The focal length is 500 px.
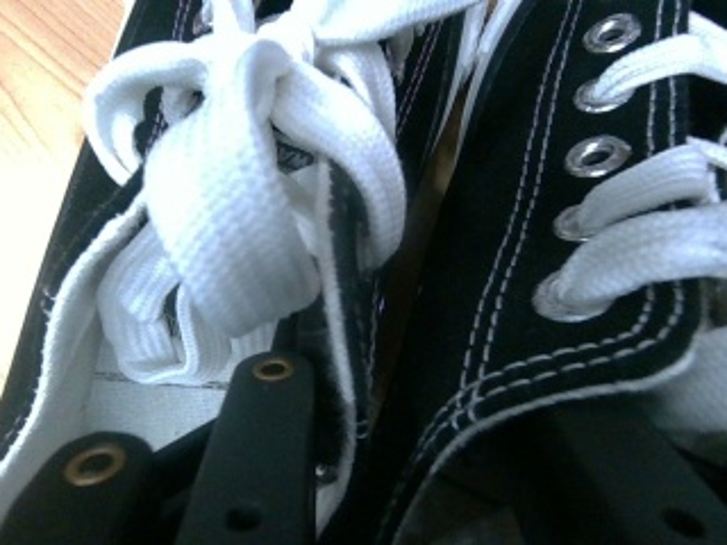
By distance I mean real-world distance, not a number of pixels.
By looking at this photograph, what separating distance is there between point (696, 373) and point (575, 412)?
0.017m

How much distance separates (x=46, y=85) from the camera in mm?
152

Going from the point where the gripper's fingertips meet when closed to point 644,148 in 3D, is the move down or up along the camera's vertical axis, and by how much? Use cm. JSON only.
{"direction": "up", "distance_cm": 2.8}

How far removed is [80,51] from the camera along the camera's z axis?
15.4 centimetres

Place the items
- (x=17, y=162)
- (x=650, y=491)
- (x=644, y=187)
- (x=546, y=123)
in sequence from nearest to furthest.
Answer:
(x=650, y=491) < (x=644, y=187) < (x=546, y=123) < (x=17, y=162)

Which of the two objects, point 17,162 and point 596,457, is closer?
point 596,457

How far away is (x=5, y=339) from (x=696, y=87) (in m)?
0.183

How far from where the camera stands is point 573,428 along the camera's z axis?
6.2cm

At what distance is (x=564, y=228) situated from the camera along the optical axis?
7.4 centimetres

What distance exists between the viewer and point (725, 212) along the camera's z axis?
62 mm

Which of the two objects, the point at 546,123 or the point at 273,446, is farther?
the point at 546,123

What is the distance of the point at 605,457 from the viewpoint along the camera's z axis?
0.057 m

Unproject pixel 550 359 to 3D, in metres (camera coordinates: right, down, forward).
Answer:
(0.025, 0.012, 0.067)

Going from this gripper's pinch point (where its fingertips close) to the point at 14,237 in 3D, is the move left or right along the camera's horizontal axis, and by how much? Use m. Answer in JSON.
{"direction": "left", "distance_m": 0.110}

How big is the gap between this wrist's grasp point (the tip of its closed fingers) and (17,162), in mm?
124

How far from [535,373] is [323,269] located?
3.3 cm

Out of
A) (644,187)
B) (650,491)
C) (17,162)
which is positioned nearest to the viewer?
(650,491)

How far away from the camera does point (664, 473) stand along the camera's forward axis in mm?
55

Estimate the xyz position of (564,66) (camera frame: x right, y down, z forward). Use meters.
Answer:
(0.043, -0.044, 0.106)

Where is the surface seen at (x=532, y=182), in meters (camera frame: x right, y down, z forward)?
(0.030, -0.016, 0.090)

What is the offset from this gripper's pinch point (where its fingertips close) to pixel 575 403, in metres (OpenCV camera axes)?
(0.024, 0.011, -0.047)

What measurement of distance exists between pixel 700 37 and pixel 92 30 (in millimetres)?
167

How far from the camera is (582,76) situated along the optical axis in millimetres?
103

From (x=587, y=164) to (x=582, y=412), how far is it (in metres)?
0.050

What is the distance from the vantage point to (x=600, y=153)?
94 millimetres

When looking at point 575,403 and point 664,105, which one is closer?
point 575,403
